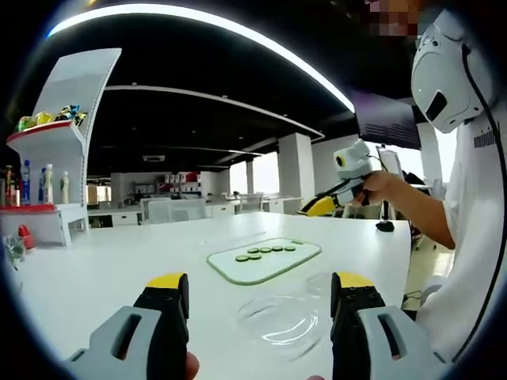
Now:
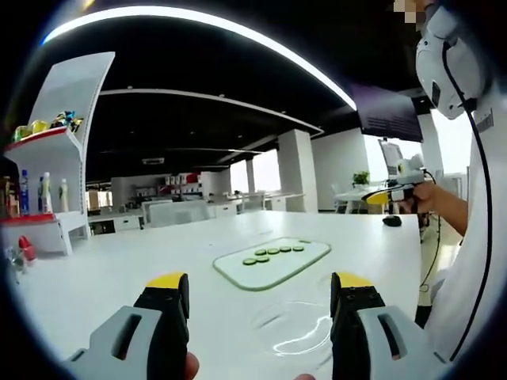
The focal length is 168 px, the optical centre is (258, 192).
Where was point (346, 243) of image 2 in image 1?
[337, 245]
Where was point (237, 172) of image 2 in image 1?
[236, 174]
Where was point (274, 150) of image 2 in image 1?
[274, 153]
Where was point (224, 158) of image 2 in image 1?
[224, 159]
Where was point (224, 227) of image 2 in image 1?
[220, 226]
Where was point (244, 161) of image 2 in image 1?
[244, 163]
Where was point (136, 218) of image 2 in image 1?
[134, 214]
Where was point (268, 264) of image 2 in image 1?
[259, 262]
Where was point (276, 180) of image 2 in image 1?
[275, 183]
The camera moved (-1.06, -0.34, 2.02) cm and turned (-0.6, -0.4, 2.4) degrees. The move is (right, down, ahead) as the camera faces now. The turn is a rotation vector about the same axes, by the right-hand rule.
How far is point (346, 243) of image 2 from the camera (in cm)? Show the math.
Same point in image 1: (337, 245)
Lens distortion: too large to triangulate
Depth ≈ 42.9 cm
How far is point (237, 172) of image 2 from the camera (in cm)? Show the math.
Same point in image 1: (236, 174)
Lens distortion: small
With the camera's turn undone = (236, 174) rotated by (0.6, 0.4, -2.4) degrees = (236, 173)
Shift in x = 236 − 237 = -1 px, too small to triangulate
Depth ≈ 593.5 cm
